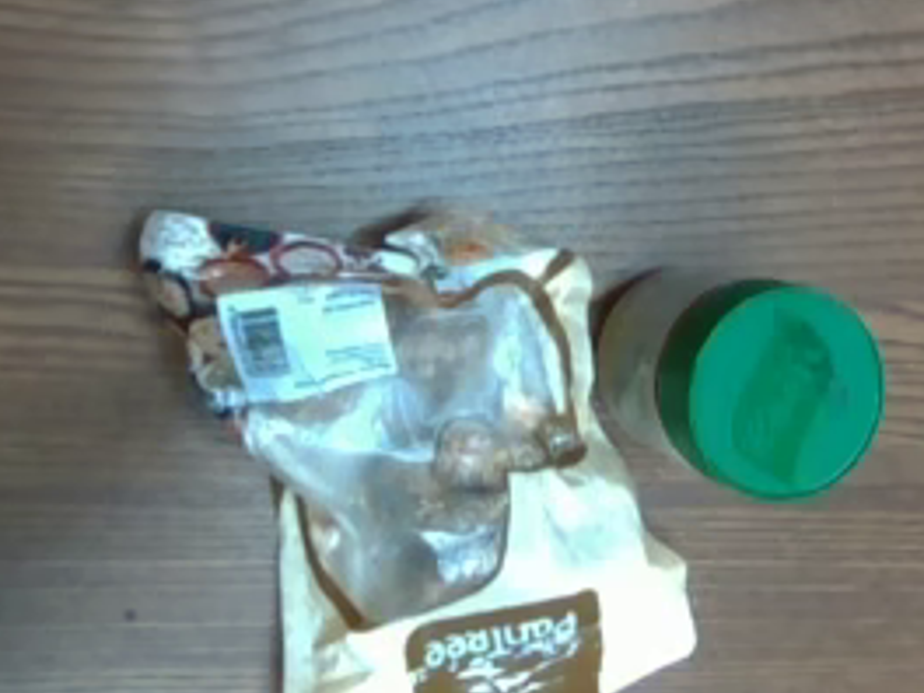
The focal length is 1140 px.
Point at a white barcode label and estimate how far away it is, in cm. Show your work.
Location: (306, 330)
Edge pixels: (226, 354), (387, 322)
Size in the image = sqrt((387 - 226)^2 + (354 - 322)^2) = 164 px
Actual size: about 5.0 cm
Distance from the camera = focal length * actual size / size in the image = 1140 * 5.0 / 164 = 34.8 cm
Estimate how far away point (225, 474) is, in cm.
38.6
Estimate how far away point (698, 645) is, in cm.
43.5
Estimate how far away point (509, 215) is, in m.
0.402
